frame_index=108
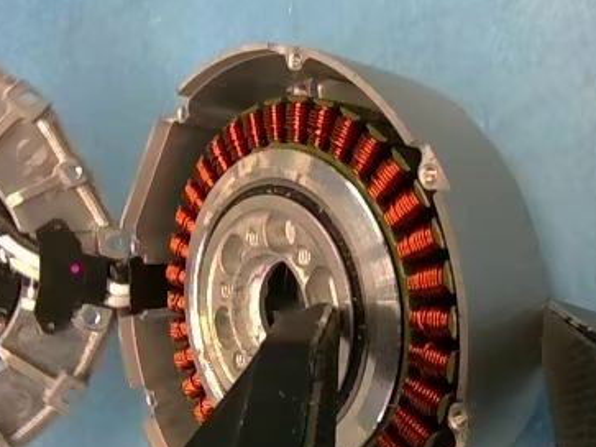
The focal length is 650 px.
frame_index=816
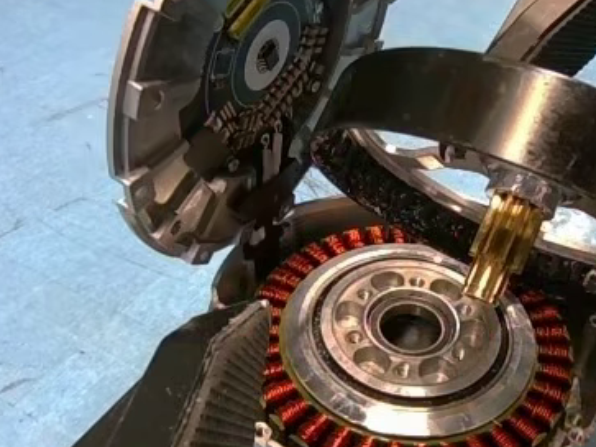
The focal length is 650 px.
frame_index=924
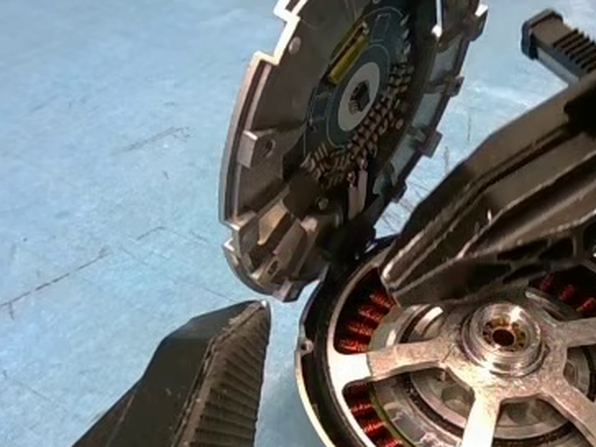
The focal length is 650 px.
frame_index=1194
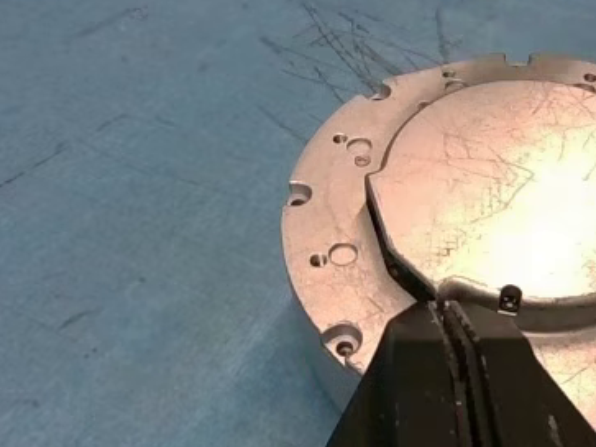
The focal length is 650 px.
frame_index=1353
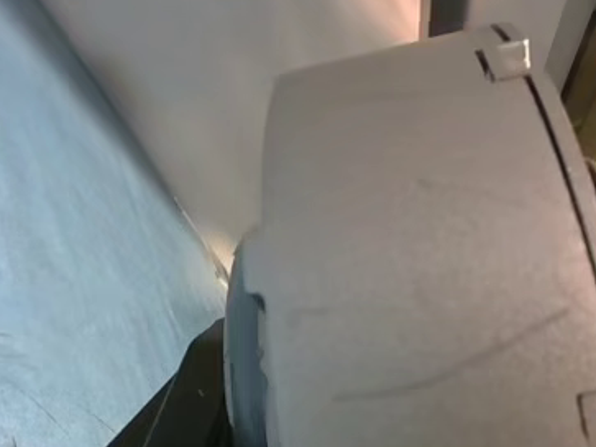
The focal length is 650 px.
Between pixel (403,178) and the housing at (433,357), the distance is 0.020 m.
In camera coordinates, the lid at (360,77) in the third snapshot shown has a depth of 0.129 m.
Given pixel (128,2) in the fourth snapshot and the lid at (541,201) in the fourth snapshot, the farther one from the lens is pixel (128,2) in the fourth snapshot.
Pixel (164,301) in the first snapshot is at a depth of 0.139 m.
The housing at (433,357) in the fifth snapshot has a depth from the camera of 0.061 m.
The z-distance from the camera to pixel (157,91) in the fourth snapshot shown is 0.214 m.
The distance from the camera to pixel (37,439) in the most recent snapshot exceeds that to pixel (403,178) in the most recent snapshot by 0.205 m.
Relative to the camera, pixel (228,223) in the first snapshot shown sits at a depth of 0.134 m.
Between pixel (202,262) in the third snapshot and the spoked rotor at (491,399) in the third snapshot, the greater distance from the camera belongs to pixel (202,262) in the third snapshot.
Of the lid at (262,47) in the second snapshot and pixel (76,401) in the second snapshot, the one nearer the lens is the lid at (262,47) in the second snapshot.
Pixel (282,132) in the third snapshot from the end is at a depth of 0.107 m.
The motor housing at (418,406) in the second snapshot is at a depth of 0.127 m.
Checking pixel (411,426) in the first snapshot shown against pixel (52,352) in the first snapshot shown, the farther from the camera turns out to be pixel (52,352) in the first snapshot shown.
